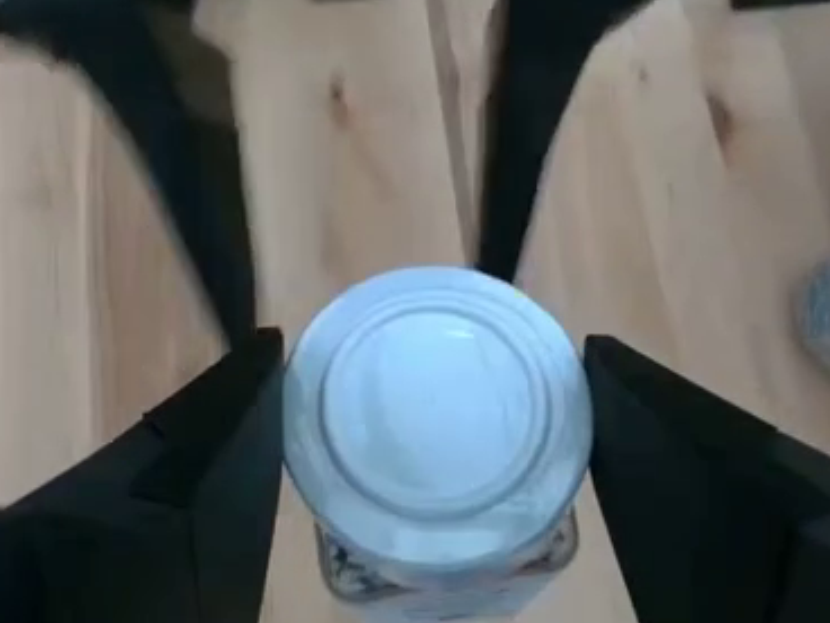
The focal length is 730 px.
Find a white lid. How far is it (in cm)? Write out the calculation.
Position in the image: (438, 400)
Edges: (437, 267), (437, 574)
Size in the image = 574 - 267 = 307 px
Actual size ~ 4.2 cm
Depth = focal length * actual size / size in the image = 730 * 4.2 / 307 = 10.0 cm
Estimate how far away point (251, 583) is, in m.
0.08
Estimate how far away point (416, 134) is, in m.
0.35
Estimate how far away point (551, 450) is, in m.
0.10
